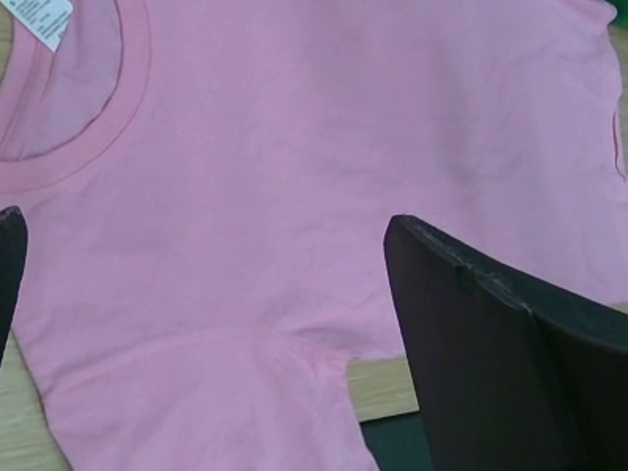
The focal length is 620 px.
(1) Is the pink fabric seen at <337, 29> sitting left or right of the white label in the photo?
Solution: right
(2) Is 90 millimetres forward too far, in the sense that the gripper's fingertips would go past the white label?
Solution: no
(3) Is 150 millimetres of forward travel enough to carry the fingertips beyond the point where they line up with the pink fabric seen at <337, 29>?
Solution: no
